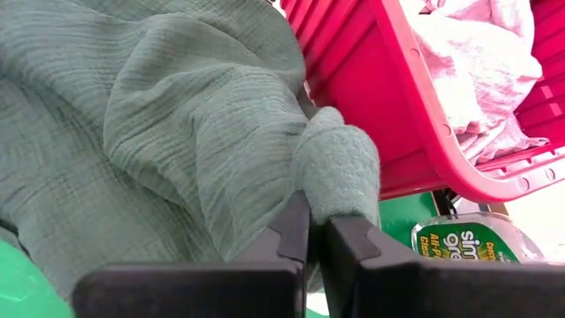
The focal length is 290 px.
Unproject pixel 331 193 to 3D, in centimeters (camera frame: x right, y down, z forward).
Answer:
(1.5, 1.0, 8.7)

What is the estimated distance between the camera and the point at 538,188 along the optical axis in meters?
0.224

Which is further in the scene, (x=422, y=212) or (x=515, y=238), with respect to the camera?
(x=422, y=212)

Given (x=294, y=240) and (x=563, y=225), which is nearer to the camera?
(x=294, y=240)

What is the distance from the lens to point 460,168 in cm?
20.7

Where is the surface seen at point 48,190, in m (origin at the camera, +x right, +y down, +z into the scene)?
(-0.197, 0.027, 0.240)

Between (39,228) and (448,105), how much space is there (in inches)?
18.54

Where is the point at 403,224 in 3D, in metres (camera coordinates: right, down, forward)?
(0.184, 0.100, 0.432)

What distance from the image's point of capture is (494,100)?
0.430m

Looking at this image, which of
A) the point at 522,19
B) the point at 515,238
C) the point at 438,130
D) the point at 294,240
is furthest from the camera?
the point at 522,19

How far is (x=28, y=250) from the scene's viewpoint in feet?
0.777

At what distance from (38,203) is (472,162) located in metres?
0.518

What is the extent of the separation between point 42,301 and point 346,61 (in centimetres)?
39.1

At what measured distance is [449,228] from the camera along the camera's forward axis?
36.9 centimetres

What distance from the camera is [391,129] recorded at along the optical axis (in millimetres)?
284

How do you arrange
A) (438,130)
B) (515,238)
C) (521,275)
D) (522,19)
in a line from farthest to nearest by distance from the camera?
(522,19) > (515,238) > (438,130) > (521,275)

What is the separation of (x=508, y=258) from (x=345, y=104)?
0.793ft

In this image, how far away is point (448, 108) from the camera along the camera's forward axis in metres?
0.385

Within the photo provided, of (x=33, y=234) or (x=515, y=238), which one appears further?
(x=515, y=238)

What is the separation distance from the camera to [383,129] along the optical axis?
295 millimetres

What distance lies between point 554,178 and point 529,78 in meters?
0.262

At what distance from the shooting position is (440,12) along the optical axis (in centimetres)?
48.1
